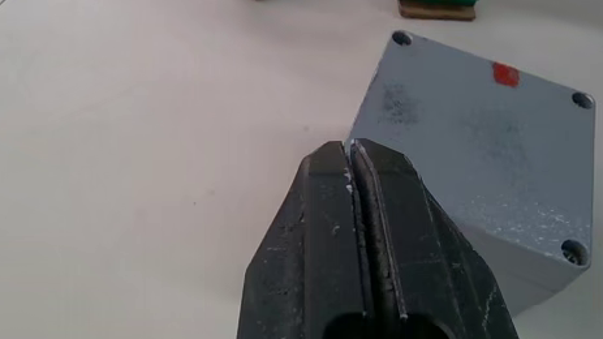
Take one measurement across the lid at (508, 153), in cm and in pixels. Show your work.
True size ≈ 7.1 cm
Edges: (364, 101), (592, 184)
Size in pixels = √((592 − 364)² + (184 − 101)²) = 243 px
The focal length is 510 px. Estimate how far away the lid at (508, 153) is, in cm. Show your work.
Distance from the camera = focal length × true size / size in pixels = 510 × 7.1 / 243 = 14.9 cm
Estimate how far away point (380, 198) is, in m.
0.071
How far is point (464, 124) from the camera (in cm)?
15.7
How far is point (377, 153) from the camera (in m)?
0.082
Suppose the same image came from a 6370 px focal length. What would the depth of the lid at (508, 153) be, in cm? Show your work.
Distance from the camera = focal length × true size / size in pixels = 6370 × 7.1 / 243 = 186.1 cm
